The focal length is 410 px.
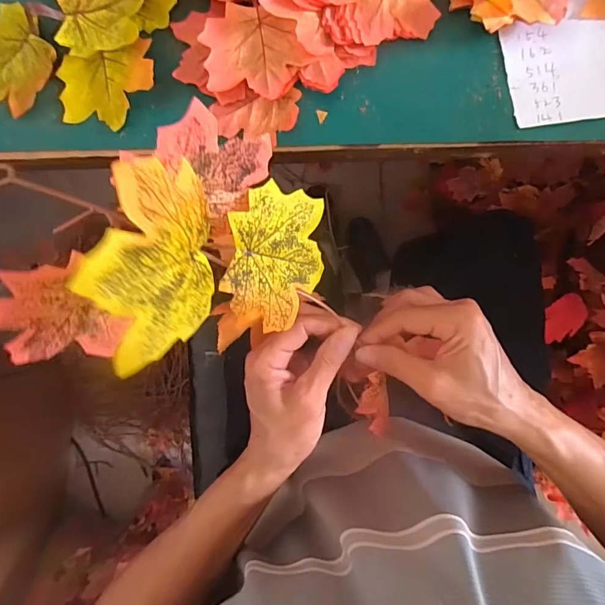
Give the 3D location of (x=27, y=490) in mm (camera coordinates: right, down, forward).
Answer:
(-543, 361, 893)

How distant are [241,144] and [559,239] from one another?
2.261ft

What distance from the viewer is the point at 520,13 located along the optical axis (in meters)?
0.277

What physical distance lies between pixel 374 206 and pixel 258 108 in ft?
2.256

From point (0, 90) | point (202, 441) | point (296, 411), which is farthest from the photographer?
point (202, 441)

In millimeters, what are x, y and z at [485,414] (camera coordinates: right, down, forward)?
(124, 73, 282)

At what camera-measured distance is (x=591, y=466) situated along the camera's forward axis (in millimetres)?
284

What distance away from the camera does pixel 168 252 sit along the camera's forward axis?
19.1 cm

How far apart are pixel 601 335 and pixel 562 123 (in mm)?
505

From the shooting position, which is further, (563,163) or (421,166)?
(421,166)

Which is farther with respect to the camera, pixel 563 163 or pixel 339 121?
pixel 563 163

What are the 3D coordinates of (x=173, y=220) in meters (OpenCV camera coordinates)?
(-0.059, -0.039, 0.188)

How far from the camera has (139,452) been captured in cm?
107.3

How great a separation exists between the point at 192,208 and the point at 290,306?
104 mm

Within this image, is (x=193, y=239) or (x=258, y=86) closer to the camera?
(x=193, y=239)

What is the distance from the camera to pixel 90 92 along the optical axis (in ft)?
1.128

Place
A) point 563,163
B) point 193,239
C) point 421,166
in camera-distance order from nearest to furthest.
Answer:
point 193,239
point 563,163
point 421,166

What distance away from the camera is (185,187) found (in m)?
0.195

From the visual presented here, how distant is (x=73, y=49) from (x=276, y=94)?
0.178 metres

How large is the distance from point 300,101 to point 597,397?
2.613 feet

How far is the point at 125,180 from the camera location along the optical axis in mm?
165

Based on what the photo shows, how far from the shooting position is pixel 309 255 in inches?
11.33

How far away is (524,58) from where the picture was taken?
29.7 centimetres
